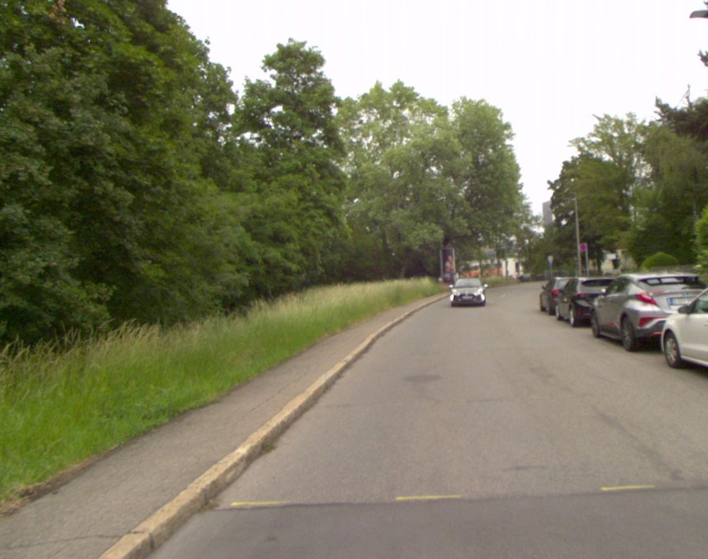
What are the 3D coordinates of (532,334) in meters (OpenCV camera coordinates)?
(2.82, 0.86, 8.72)

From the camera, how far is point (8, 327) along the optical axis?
957 cm

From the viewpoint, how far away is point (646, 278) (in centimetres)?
1010

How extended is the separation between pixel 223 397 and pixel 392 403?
2.81 metres

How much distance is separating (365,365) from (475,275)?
61.1 feet

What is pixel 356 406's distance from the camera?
26.6 feet

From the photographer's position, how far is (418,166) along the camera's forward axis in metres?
47.6

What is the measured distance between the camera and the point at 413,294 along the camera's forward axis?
115ft

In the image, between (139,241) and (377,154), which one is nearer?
(139,241)

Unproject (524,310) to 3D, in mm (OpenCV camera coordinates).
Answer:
(3926, 709, 12719)

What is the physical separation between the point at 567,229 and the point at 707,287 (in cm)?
7344

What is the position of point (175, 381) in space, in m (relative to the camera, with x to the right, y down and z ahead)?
(-2.75, 1.64, 9.82)

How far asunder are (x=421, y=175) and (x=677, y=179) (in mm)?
23066

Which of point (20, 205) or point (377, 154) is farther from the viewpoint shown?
point (377, 154)

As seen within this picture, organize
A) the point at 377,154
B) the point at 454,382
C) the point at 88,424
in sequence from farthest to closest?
the point at 377,154
the point at 454,382
the point at 88,424

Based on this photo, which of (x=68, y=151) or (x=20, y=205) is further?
(x=20, y=205)

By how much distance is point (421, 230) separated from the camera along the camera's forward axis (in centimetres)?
4576

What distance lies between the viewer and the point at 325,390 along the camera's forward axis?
8.85m

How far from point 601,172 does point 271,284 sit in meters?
38.4

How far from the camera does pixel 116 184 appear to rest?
1078 centimetres

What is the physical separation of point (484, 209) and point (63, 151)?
155ft

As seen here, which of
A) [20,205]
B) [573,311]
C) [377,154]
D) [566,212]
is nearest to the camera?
[20,205]

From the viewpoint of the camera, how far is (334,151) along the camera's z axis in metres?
29.8
